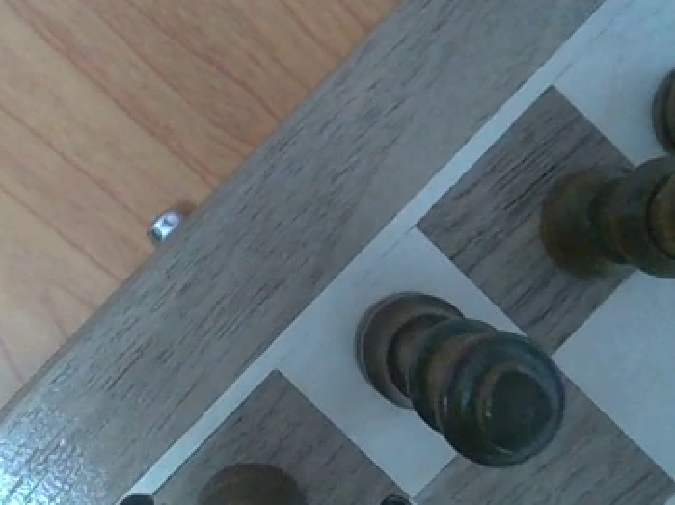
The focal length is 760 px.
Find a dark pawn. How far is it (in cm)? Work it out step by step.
Pixel: (672, 218)
Endpoints: (671, 159), (671, 276)
Apparent size = 276 - 159 = 117 px
True size ≈ 1.4 cm
Distance from the camera = focal length · true size / apparent size = 760 · 1.4 / 117 = 9.1 cm
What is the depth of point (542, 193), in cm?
11.7
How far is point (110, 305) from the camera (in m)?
0.118
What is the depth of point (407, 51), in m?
0.116
